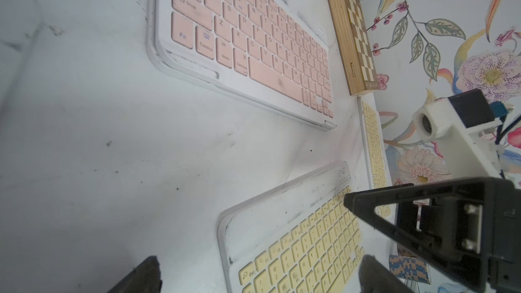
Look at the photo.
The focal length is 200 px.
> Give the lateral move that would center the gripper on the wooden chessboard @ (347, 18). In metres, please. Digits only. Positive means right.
+0.158
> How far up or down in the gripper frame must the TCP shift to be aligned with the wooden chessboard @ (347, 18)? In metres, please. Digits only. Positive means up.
+0.127
